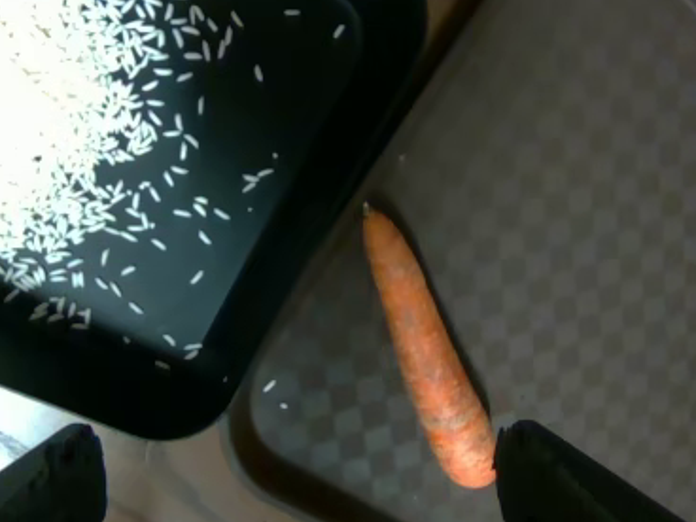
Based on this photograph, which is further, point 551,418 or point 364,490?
point 551,418

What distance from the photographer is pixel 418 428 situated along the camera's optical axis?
11.39 inches

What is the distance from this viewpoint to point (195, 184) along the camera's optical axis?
0.233m

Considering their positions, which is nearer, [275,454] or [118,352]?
[118,352]

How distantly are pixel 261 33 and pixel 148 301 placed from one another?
113 mm

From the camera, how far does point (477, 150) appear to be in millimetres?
267

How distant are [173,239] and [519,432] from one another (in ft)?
0.569

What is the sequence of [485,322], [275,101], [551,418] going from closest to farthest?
1. [275,101]
2. [485,322]
3. [551,418]

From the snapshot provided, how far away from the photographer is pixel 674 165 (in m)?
0.301

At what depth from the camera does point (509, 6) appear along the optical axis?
10.13 inches

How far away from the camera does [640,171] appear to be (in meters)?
0.296

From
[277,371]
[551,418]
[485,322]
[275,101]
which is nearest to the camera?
[275,101]

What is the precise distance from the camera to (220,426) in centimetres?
25.5

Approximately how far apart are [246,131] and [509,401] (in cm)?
17.7

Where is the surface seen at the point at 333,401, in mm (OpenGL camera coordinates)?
(-7, -62, -273)

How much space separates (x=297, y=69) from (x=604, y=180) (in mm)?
152

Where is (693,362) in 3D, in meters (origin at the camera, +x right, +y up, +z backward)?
(0.176, -0.052, -0.332)

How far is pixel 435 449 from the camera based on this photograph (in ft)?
0.894

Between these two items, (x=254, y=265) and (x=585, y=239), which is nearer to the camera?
(x=254, y=265)

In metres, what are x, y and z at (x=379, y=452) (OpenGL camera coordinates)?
(0.013, -0.087, -0.286)

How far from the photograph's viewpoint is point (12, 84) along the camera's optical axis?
0.205m

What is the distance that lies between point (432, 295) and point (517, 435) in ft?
0.601

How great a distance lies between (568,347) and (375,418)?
3.95 inches
